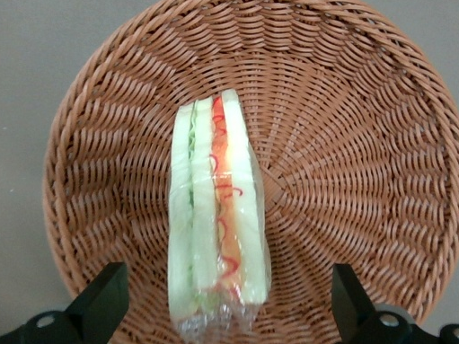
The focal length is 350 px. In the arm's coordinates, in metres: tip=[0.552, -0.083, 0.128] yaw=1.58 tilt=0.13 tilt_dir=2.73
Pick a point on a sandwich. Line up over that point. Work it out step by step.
Sandwich: at (216, 216)
Going straight down, the gripper lands at: (232, 262)
Offset right in the image ≈ -0.010 m
Offset up in the image ≈ 0.020 m
Image right, in the arm's axes = (cos(yaw), sin(yaw)) = (cos(1.58), sin(1.58)) = (-0.009, 1.000)
Image up, in the arm's axes = (-sin(yaw), cos(yaw)) = (-1.000, -0.009)
Move = offset right · image right + offset up · image up = -0.010 · (-0.009, 1.000) + 0.020 · (-1.000, -0.009) = (-0.020, -0.010) m
Goal = tip + move = (0.552, -0.083) + (-0.020, -0.010) = (0.532, -0.093) m
Distance to move = √((-0.020)² + (-0.010)²) = 0.022 m
Already lined up (within 0.02 m)? 0.022 ≥ 0.02, so no
